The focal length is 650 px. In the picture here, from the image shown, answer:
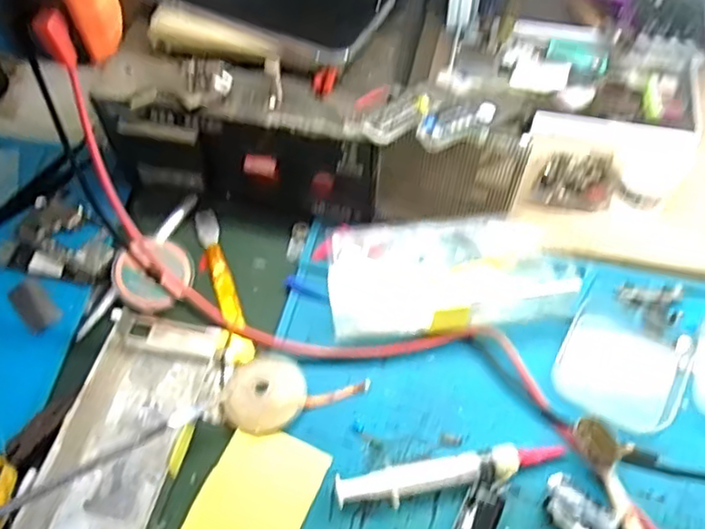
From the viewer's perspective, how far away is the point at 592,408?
0.34 meters

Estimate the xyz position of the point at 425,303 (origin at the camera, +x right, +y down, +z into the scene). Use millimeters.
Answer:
(40, 21, 358)

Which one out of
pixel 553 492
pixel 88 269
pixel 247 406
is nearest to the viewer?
pixel 553 492

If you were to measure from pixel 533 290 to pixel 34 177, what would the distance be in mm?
324

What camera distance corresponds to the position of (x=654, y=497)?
0.32m

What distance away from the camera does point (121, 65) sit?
369mm

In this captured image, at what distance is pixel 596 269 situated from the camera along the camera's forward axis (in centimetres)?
38.7

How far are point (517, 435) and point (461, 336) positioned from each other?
0.06m

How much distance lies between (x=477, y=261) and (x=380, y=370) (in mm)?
80

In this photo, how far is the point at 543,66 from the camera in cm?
48.5

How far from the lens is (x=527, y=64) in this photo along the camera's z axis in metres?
0.49

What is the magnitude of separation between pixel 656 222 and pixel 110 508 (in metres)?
0.36

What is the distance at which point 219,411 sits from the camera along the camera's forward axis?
1.140 feet

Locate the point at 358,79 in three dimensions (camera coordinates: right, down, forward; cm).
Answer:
(0.4, -10.4, 36.3)

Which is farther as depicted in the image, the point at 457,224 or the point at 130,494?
the point at 457,224

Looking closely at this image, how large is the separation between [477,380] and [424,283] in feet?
0.20

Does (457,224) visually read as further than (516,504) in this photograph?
Yes

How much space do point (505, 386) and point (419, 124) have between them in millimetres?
147

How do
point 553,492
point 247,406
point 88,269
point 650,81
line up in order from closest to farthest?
point 553,492 → point 247,406 → point 88,269 → point 650,81

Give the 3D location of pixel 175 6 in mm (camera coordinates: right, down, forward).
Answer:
(-99, -144, 362)

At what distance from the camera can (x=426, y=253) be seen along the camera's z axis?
0.36m

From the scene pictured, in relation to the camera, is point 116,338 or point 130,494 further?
point 116,338

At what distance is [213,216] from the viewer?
0.42 metres
